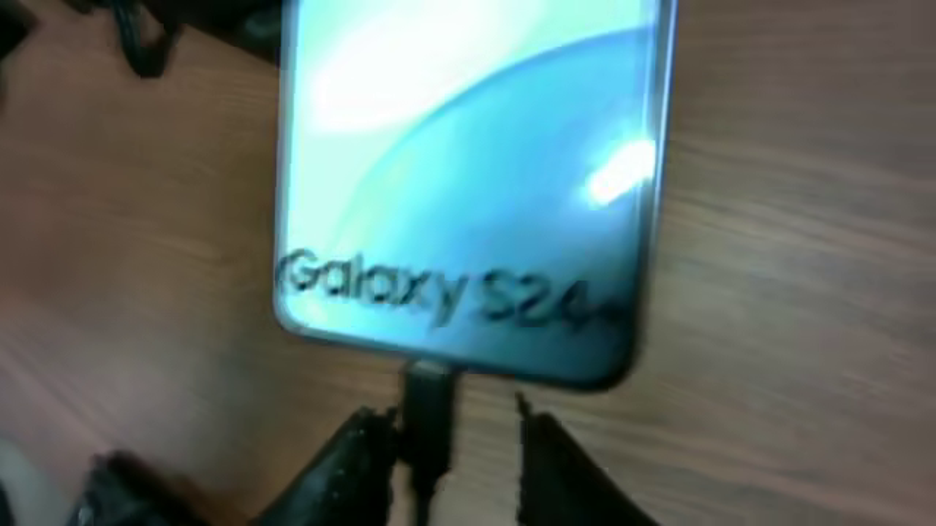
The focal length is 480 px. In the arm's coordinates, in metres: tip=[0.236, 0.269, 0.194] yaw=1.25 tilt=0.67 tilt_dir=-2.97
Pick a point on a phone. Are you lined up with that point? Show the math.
Phone: pixel (468, 176)
Going straight down, the gripper lands at: (462, 435)
Error right in the image ~ 0.009 m
Error up in the image ~ 0.047 m
Image right, in the arm's axes = (cos(yaw), sin(yaw)) = (cos(1.25), sin(1.25)) = (0.315, 0.949)
Image up, in the arm's axes = (-sin(yaw), cos(yaw)) = (-0.949, 0.315)
Move = error right * image right + error up * image up = 0.009 * (0.315, 0.949) + 0.047 * (-0.949, 0.315) = (-0.042, 0.023) m
Goal = tip + move = (0.236, 0.269) + (-0.042, 0.023) = (0.194, 0.292) m
Length of the move = sqrt((-0.042)**2 + 0.023**2) = 0.048 m
Lined up (within 0.02 m)? 0.048 >= 0.02, so no
